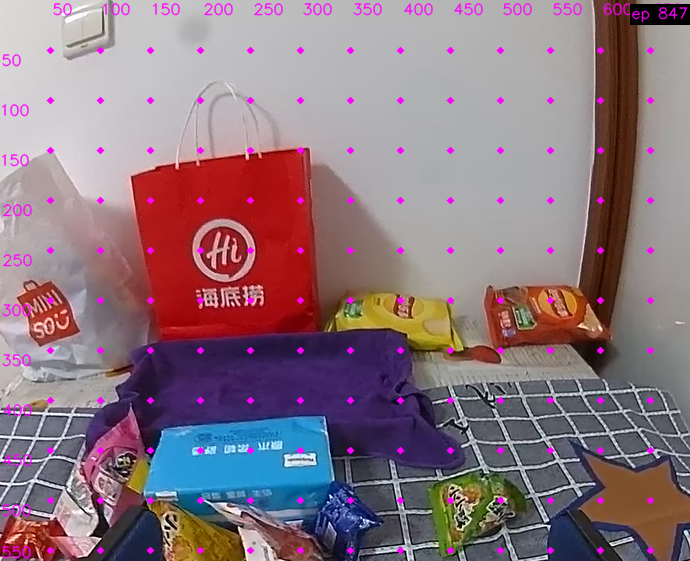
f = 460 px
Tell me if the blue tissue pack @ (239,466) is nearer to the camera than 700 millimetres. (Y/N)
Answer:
Y
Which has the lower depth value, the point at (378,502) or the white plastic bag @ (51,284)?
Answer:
the point at (378,502)
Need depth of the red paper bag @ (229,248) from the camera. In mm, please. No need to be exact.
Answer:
583 millimetres
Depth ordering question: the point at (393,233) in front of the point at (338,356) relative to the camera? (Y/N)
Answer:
N
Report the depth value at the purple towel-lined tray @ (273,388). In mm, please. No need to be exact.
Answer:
534 millimetres
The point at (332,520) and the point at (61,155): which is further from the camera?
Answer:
the point at (61,155)
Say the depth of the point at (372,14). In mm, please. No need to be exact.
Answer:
588 millimetres
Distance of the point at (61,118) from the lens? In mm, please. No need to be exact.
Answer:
596 millimetres
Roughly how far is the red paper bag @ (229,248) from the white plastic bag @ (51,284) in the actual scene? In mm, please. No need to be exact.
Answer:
253 millimetres
